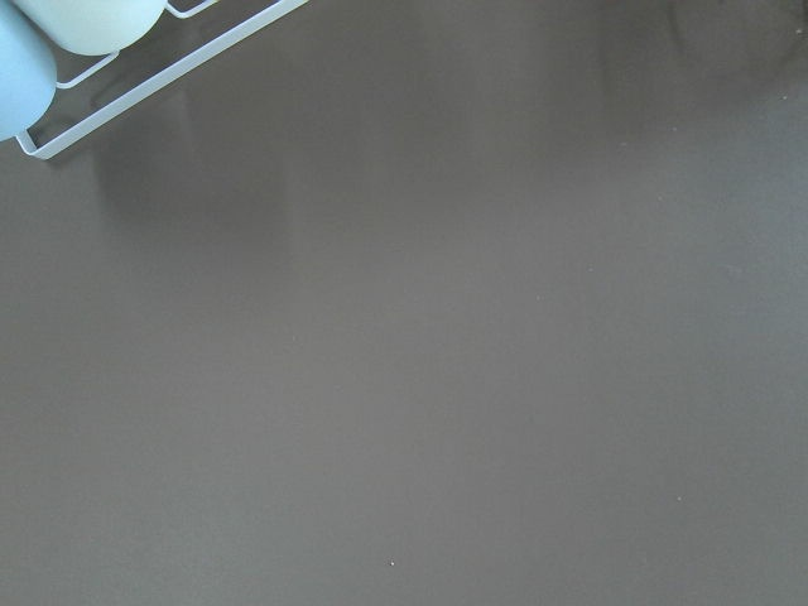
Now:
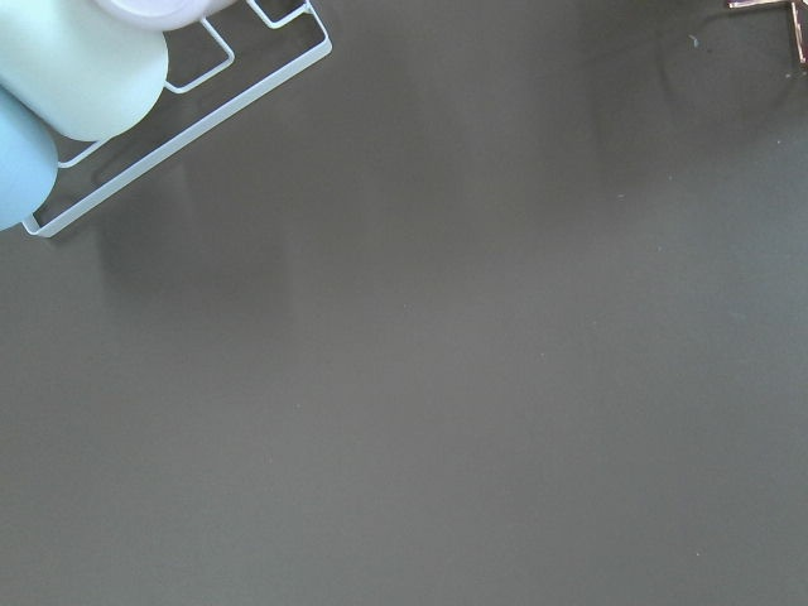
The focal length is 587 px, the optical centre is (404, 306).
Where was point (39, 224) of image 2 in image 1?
[36, 144]
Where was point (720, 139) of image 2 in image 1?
[726, 92]
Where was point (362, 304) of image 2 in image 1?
[359, 243]
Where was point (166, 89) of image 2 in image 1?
[167, 11]
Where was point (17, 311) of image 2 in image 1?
[11, 234]
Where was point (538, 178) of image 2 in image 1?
[542, 123]
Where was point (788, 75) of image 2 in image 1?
[799, 30]
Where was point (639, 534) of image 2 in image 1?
[620, 479]
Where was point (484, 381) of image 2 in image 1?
[476, 325]
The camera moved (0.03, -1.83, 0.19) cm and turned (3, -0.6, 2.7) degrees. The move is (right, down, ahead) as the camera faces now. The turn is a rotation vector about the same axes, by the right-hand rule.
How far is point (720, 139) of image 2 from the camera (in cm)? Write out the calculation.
Match in image 1: (726, 92)
Lens distortion: small
Corrected for the turn = (726, 92) rotated by (-3, 0.6, -2.7) degrees = (718, 110)
Disparity in y = 110 - 139 = -29 px
Pixels from centre = 110 - 306 = -196 px
Depth = (focal length · move down - pixels from centre · move ahead) / disparity = (587 · (-1.83) - (-196) · 0.19) / (-29) = (-1074.21 - (-37.24)) / (-29) = -1036.97 / (-29) = 35.8 cm
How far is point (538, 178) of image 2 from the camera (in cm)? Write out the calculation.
Match in image 1: (542, 123)
Lens distortion: small
Corrected for the turn = (542, 123) rotated by (-3, 0.6, -2.7) degrees = (538, 149)
Disparity in y = 149 - 178 = -29 px
Pixels from centre = 149 - 306 = -157 px
Depth = (focal length · move down - pixels from centre · move ahead) / disparity = (587 · (-1.83) - (-157) · 0.19) / (-29) = (-1074.21 - (-29.83)) / (-29) = -1044.38 / (-29) = 36.0 cm
